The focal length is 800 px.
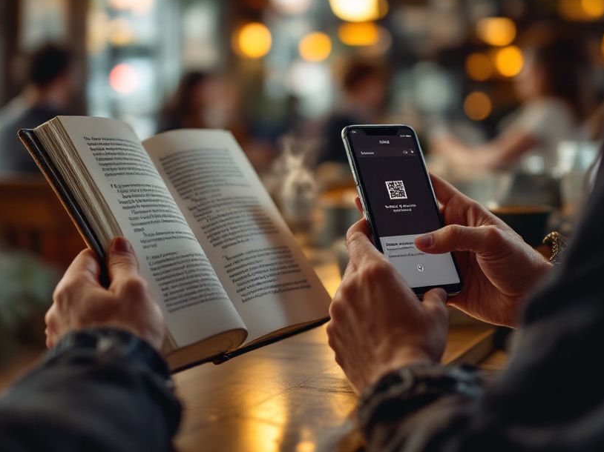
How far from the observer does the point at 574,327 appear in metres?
0.50

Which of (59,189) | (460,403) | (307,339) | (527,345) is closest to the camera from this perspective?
(527,345)

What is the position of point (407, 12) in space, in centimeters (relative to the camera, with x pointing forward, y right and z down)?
(972, 129, -260)

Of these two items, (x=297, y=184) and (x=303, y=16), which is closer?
(x=297, y=184)

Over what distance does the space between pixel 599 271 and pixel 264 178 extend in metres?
2.40

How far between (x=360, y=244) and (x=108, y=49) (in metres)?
6.51

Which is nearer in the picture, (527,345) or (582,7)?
(527,345)

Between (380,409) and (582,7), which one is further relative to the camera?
(582,7)

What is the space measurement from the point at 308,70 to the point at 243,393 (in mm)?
8925

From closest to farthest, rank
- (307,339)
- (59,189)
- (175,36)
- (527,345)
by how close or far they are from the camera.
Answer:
(527,345) < (59,189) < (307,339) < (175,36)

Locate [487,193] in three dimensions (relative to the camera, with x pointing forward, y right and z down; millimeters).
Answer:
(2134, 495, -86)

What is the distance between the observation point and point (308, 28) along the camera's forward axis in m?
9.40

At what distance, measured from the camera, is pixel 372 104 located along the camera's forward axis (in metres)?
5.65

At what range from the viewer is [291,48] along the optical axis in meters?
9.30

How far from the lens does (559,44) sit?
12.5ft

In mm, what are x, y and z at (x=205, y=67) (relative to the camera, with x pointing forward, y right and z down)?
(8011, -964, -1589)

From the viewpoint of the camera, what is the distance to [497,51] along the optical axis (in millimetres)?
9759

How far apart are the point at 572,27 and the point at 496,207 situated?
8.79 meters

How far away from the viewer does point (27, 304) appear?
10.7ft

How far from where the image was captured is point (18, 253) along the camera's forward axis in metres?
3.23

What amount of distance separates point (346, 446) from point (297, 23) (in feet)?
29.6

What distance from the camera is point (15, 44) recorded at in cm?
563

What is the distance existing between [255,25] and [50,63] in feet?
15.6
